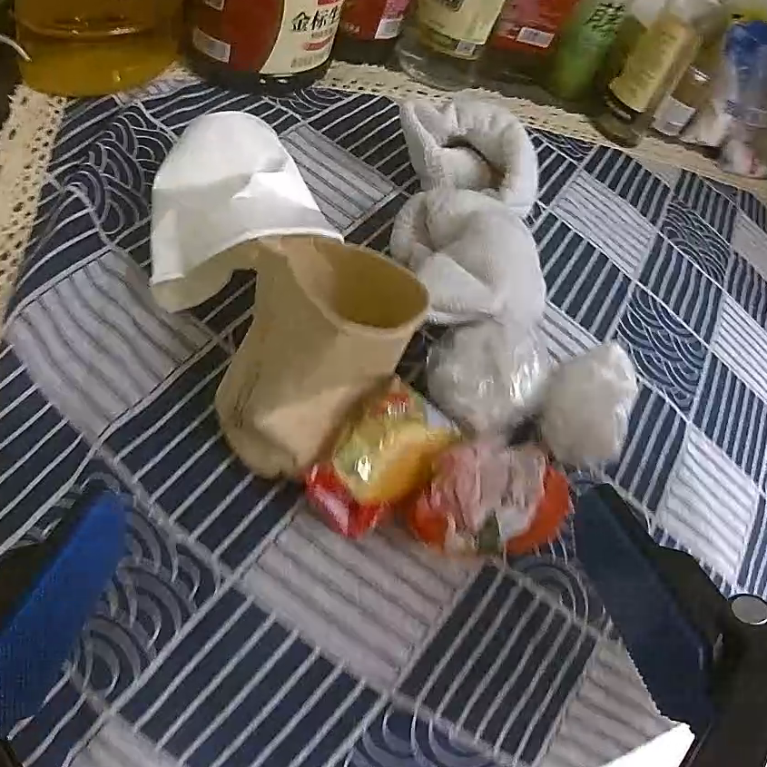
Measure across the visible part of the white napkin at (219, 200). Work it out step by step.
Actual span ≈ 7.3 cm
Endpoints: (150, 232), (297, 165)
Span in pixels = √((297 - 150)² + (232 - 165)²) = 162 px
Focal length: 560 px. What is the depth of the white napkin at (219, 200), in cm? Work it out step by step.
Distance from the camera = focal length × actual span / span in pixels = 560 × 7.3 / 162 = 25.2 cm
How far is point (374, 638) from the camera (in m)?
0.198
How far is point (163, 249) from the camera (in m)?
0.226
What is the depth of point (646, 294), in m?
0.342
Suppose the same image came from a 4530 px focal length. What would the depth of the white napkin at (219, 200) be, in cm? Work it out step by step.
Distance from the camera = focal length × actual span / span in pixels = 4530 × 7.3 / 162 = 204.1 cm
